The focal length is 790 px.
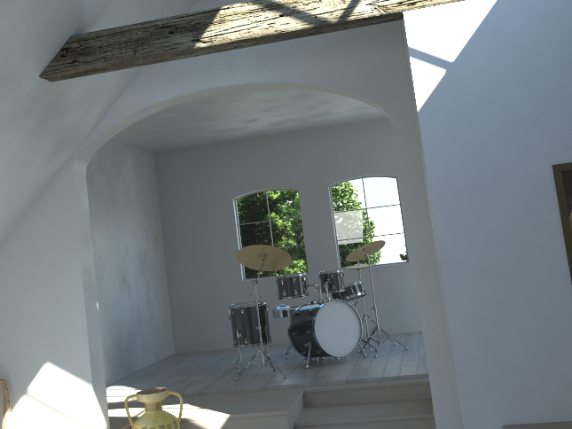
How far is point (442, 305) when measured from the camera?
18.9 feet

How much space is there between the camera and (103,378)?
6.42 meters

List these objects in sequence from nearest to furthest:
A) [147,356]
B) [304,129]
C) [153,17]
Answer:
1. [153,17]
2. [147,356]
3. [304,129]

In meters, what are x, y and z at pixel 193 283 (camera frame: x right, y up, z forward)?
(-1.34, -0.99, 11.41)

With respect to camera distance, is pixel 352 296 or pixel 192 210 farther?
pixel 192 210

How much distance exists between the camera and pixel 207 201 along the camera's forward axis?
1141 centimetres

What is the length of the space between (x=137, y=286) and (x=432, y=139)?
6508 mm

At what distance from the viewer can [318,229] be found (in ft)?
36.5

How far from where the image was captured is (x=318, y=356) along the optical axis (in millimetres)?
8963

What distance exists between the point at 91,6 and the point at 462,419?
335 cm

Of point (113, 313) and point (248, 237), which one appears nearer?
point (113, 313)

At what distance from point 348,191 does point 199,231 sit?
7.31ft

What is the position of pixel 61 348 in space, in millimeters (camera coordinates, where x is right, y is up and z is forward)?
(-1794, -1074, 6250)

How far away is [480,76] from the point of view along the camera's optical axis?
178 inches

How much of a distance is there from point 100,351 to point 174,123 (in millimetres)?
3637

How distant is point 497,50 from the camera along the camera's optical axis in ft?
14.8

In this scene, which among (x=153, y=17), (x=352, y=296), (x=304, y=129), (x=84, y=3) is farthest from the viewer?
(x=304, y=129)

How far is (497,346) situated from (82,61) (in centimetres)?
303

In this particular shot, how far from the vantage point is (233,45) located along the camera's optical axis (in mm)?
4871

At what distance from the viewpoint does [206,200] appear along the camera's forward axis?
37.4 ft

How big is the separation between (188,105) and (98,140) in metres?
2.08

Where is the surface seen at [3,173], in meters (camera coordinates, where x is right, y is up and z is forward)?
(-2.04, 0.29, 5.53)

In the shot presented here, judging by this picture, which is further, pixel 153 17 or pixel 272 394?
pixel 272 394
